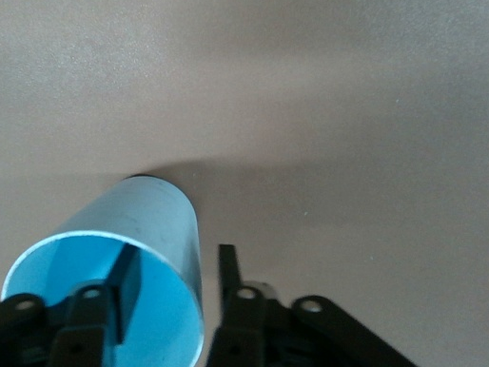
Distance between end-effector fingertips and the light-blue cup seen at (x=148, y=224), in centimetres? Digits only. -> 4.4
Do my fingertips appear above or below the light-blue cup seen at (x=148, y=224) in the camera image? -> below
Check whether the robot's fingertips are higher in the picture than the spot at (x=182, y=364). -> yes
